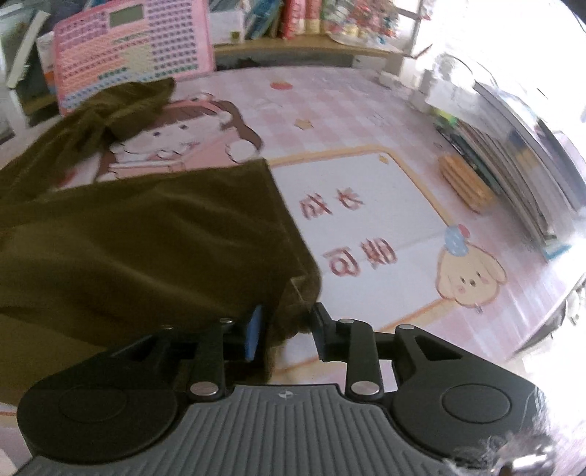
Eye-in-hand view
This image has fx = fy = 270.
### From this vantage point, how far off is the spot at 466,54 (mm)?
~673 mm.

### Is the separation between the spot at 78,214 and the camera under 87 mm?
No.

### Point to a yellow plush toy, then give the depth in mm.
I can't spot any yellow plush toy.

